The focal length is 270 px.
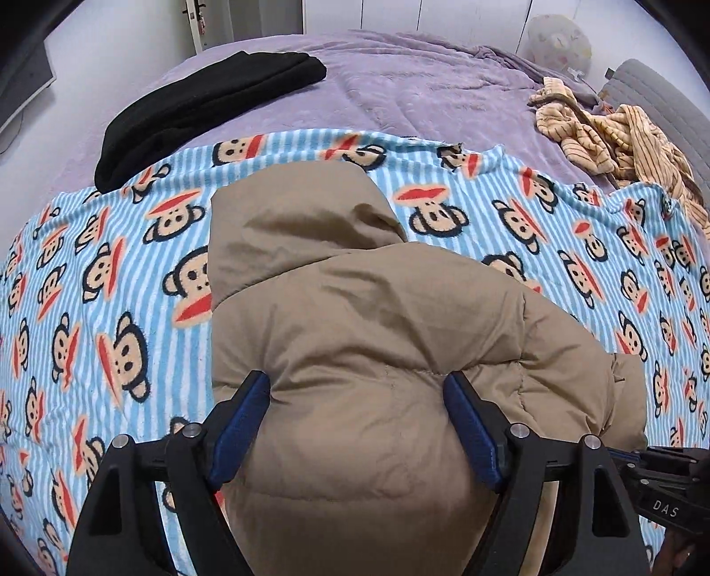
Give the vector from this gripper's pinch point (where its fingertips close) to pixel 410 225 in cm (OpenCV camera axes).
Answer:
(5.1, -10.9, 12.2)

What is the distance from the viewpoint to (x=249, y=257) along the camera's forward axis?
0.130 m

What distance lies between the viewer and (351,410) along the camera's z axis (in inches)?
3.93

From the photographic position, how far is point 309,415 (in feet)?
0.322

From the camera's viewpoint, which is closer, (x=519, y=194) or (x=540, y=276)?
(x=540, y=276)

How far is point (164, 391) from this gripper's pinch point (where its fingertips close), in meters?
0.156

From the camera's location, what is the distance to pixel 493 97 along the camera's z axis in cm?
49.5

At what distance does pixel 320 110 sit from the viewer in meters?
0.358

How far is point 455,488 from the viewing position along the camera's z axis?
8.3 centimetres

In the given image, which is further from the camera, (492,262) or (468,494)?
(492,262)

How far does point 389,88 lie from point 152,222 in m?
0.468

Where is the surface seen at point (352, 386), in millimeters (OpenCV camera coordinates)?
(-2, 34, 107)

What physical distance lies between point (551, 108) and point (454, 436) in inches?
27.81

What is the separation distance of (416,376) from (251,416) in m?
0.070

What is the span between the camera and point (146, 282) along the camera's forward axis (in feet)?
0.658

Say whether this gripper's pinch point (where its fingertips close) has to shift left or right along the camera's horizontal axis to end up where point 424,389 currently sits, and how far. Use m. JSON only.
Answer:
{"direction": "right", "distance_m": 0.029}

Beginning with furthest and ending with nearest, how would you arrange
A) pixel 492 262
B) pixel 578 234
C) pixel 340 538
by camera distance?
pixel 578 234, pixel 492 262, pixel 340 538

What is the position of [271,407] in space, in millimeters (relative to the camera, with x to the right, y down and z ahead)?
(-36, 43, 103)

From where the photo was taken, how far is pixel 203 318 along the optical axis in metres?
0.192

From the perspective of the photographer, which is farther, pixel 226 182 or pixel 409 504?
pixel 226 182

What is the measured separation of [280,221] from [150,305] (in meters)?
0.161

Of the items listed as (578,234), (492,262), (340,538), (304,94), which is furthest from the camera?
(304,94)

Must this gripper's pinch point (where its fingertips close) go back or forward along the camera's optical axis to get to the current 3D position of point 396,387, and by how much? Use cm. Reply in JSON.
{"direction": "back", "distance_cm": 2.1}

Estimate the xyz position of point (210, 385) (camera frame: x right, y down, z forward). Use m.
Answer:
(-0.108, 0.061, 0.174)

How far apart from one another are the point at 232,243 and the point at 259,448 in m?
0.101

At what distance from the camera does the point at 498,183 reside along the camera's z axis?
0.309 metres

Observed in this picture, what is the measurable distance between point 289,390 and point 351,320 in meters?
0.040
